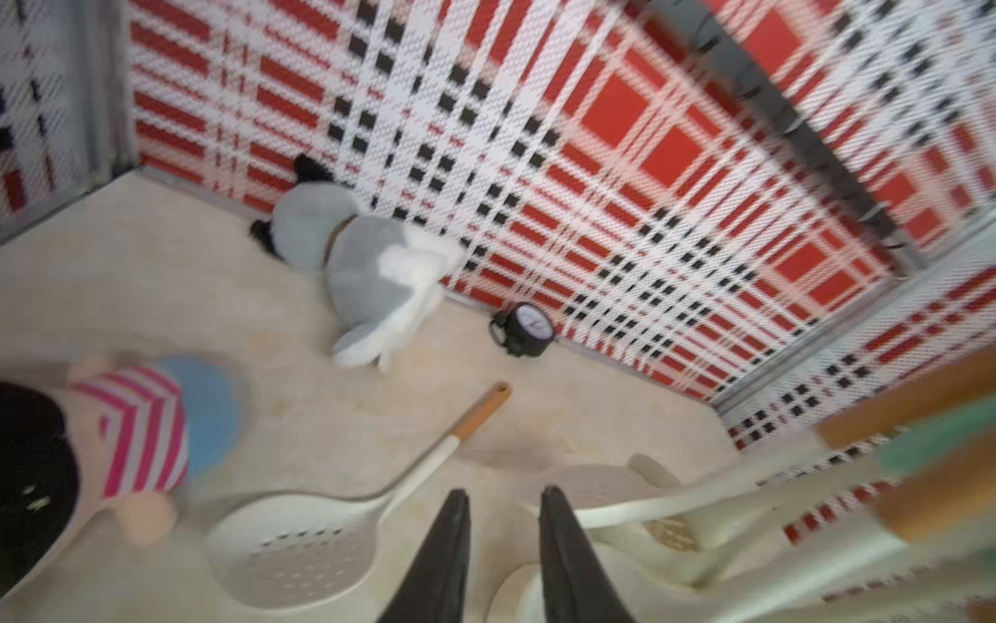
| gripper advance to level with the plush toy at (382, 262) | 11.4 inches |
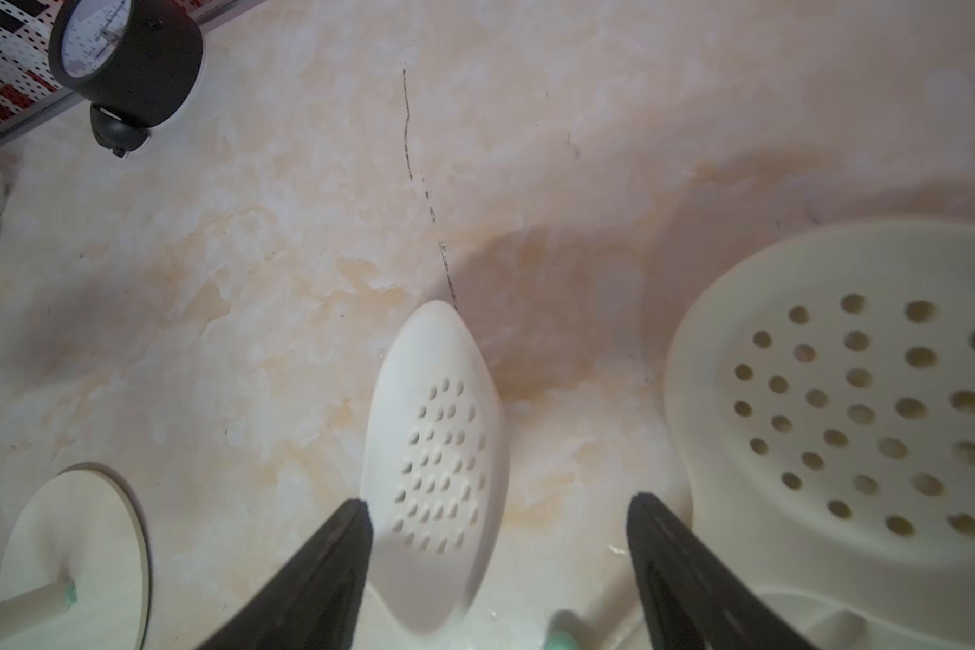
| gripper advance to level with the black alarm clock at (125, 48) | 8.5 inches |
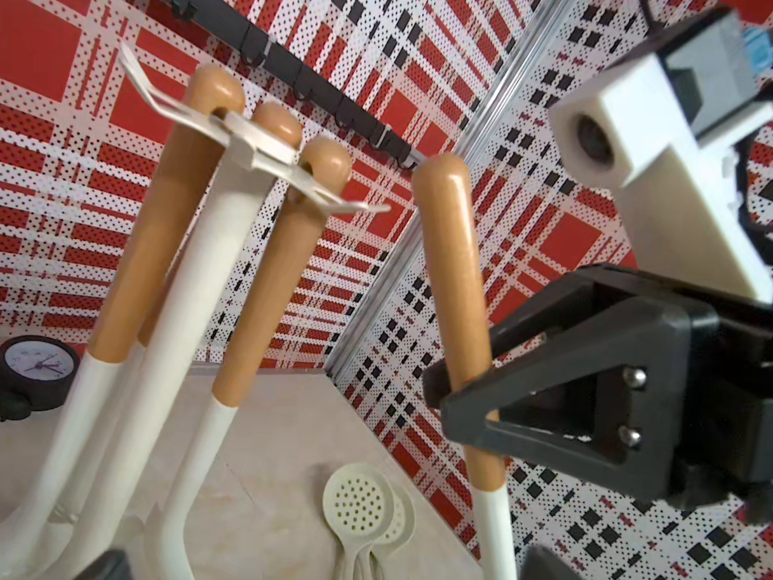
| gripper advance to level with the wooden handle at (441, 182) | 3.0 inches |
